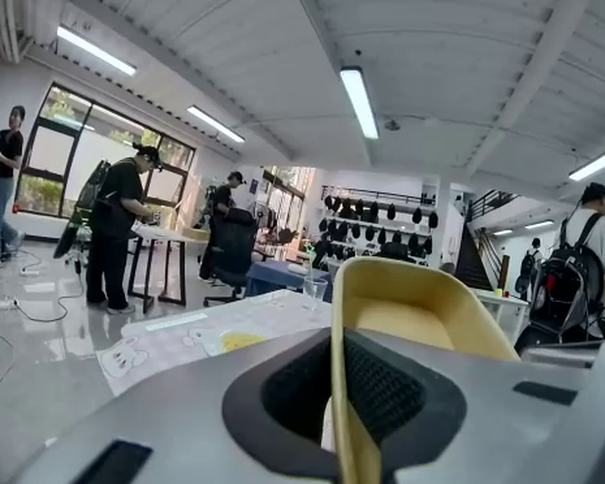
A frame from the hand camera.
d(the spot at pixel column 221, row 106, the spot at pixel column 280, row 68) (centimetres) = 130
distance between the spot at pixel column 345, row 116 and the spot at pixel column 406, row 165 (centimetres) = 173
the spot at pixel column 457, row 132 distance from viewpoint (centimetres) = 205
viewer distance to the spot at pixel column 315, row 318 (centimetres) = 58
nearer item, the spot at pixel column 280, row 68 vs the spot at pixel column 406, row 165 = spot at pixel column 280, row 68
